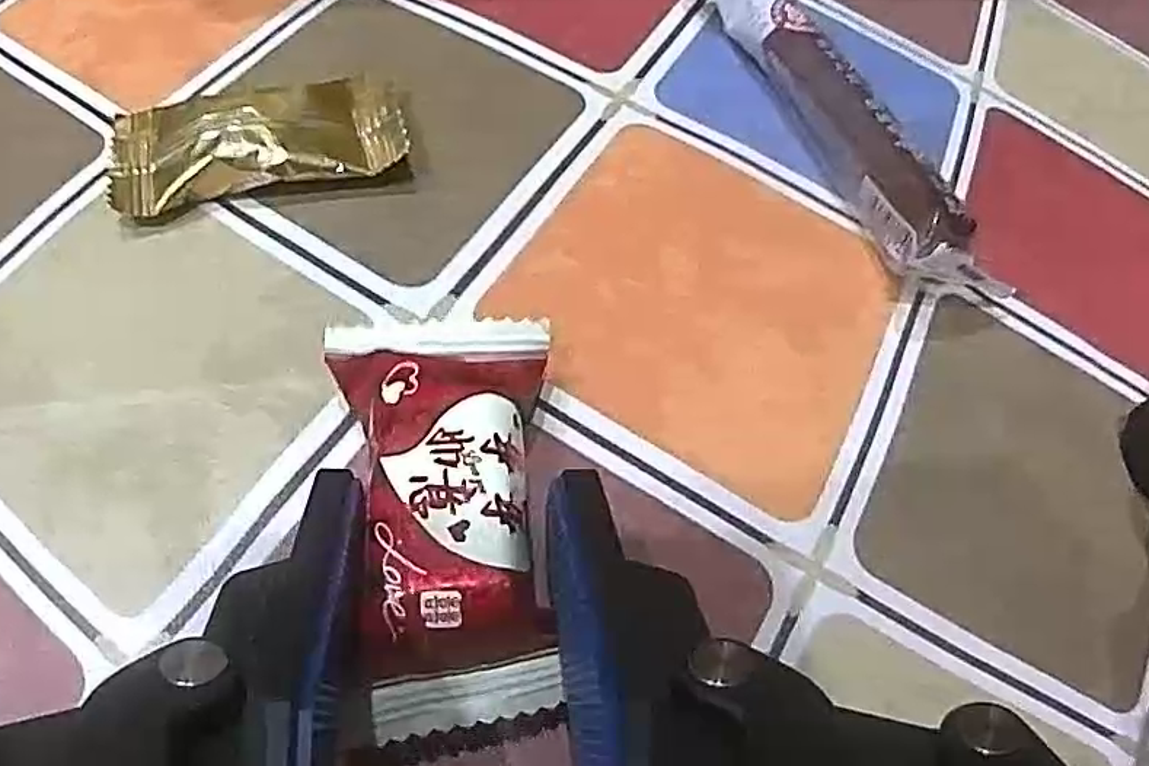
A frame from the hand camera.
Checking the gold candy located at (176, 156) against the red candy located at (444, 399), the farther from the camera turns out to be the gold candy.
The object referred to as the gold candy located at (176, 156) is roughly 2.3 inches long.
